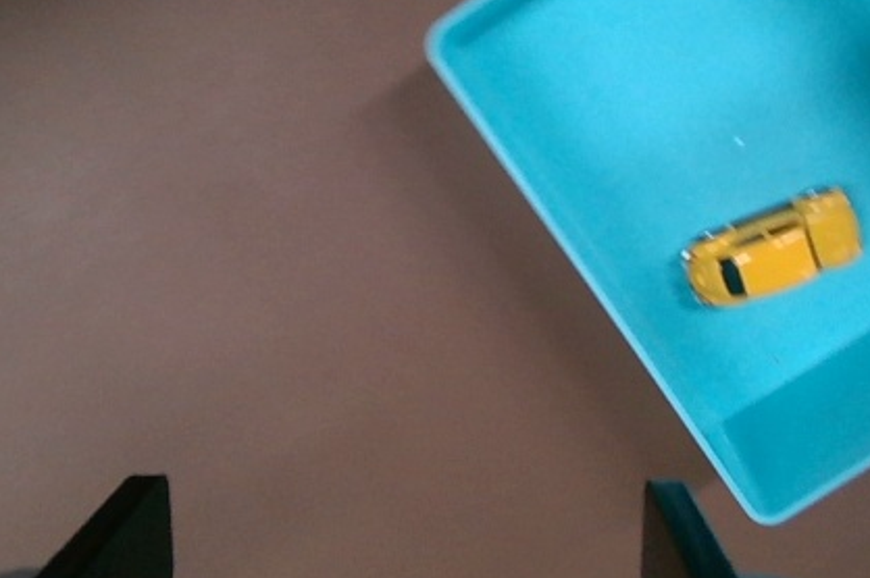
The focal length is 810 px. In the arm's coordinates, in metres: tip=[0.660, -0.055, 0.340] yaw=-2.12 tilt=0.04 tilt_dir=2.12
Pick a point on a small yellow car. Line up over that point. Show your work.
Small yellow car: at (771, 252)
Spot straight below the gripper: (457, 214)
Error right in the picture ~ 0.189 m
Error up in the picture ~ -0.021 m
Picture right, in the arm's axes = (cos(yaw), sin(yaw)) = (cos(-2.12), sin(-2.12)) = (-0.522, -0.853)
Picture up, in the arm's axes = (-sin(yaw), cos(yaw)) = (0.853, -0.522)
Move = error right * picture right + error up * picture up = 0.189 * (-0.522, -0.853) + (-0.021) * (0.853, -0.522) = (-0.117, -0.150) m
Target = tip + move = (0.660, -0.055) + (-0.117, -0.150) = (0.543, -0.205) m
Length of the move = sqrt((-0.117)**2 + (-0.150)**2) = 0.190 m
Lined up before moving (within 0.02 m)? 0.190 >= 0.02, so no
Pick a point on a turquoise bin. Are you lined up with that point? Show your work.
Turquoise bin: at (771, 23)
Spot straight below the gripper: (457, 214)
Error right in the picture ~ 0.194 m
Error up in the picture ~ 0.115 m
Picture right, in the arm's axes = (cos(yaw), sin(yaw)) = (cos(-2.12), sin(-2.12)) = (-0.522, -0.853)
Picture up, in the arm's axes = (-sin(yaw), cos(yaw)) = (0.853, -0.522)
Move = error right * picture right + error up * picture up = 0.194 * (-0.522, -0.853) + 0.115 * (0.853, -0.522) = (-0.003, -0.226) m
Target = tip + move = (0.660, -0.055) + (-0.003, -0.226) = (0.657, -0.281) m
Length of the move = sqrt((-0.003)**2 + (-0.226)**2) = 0.226 m
Lined up (within 0.02 m)? 0.226 >= 0.02, so no
